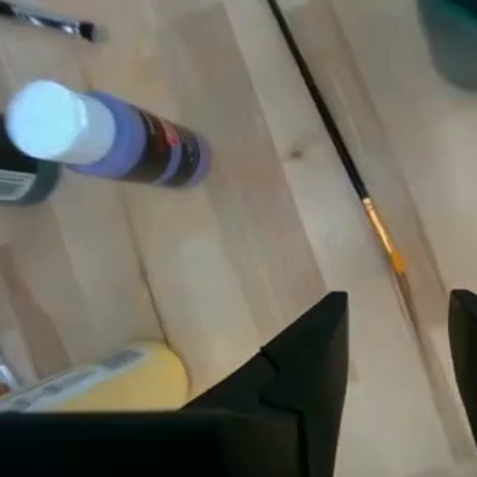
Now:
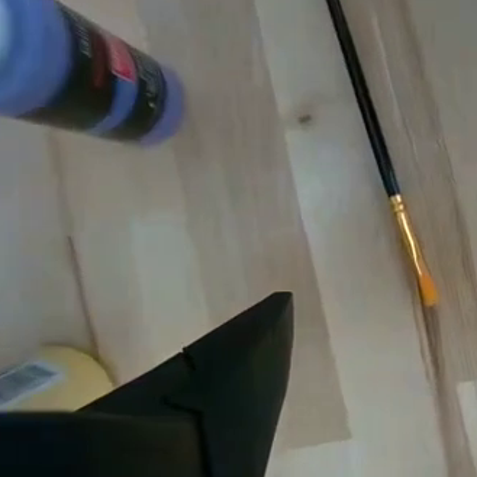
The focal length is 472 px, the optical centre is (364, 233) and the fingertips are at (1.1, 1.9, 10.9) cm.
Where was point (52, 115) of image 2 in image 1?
[136, 173]
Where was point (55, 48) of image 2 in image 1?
[137, 134]
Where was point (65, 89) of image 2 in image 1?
[143, 157]
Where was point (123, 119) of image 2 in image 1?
[175, 172]
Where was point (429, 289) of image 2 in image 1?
[398, 261]
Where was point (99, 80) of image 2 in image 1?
[161, 149]
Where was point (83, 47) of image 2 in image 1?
[151, 129]
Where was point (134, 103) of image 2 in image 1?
[180, 160]
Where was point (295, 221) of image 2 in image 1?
[298, 227]
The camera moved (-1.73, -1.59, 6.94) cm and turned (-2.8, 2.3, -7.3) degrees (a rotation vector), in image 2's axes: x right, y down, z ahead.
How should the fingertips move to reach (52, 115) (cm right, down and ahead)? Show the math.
Match in image 1: (136, 173)
Lens distortion: small
Without the rotation = (136, 173) rotated by (2.8, -2.3, 7.3) degrees = (121, 117)
Shift in x = 121 - 52 = 69 px
Pixels from centre = 121 - 364 = -243 px
Depth = (focal length · move right - pixels from centre · move ahead) / shift = (472 · (-1.73) - (-243) · 6.94) / 69 = (-816.56 - (-1686.42)) / 69 = 869.86 / 69 = 12.6 cm
Right of the camera = (x - centre x) · depth / focal length = (52 - 364) · 12.6 / 472 = -8.3 cm
Down from the camera = (y - centre y) · depth / focal length = (115 - 233) · 12.6 / 472 = -3.1 cm
Offset = (right, down, depth) - fingertips = (-8.3, -3.1, 12.6) - (1.1, 1.9, 10.9) = (-9.4, -5.0, 1.7) cm
Between the fingers? no
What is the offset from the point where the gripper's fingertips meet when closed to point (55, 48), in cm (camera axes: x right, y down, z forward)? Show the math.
Match in image 1: (137, 134)
Lens distortion: small
Without the rotation = (137, 134) rotated by (2.8, -2.3, 7.3) degrees = (127, 77)
Shift in x = 127 - 55 = 72 px
Pixels from centre = 127 - 364 = -237 px
Depth = (focal length · move right - pixels from centre · move ahead) / shift = (472 · (-1.73) - (-237) · 6.94) / 72 = (-816.56 - (-1644.78)) / 72 = 828.22 / 72 = 11.5 cm
Right of the camera = (x - centre x) · depth / focal length = (55 - 364) · 11.5 / 472 = -7.5 cm
Down from the camera = (y - centre y) · depth / focal length = (48 - 233) · 11.5 / 472 = -4.5 cm
Offset = (right, down, depth) - fingertips = (-7.5, -4.5, 11.5) - (1.1, 1.9, 10.9) = (-8.6, -6.4, 0.6) cm
Between the fingers? no
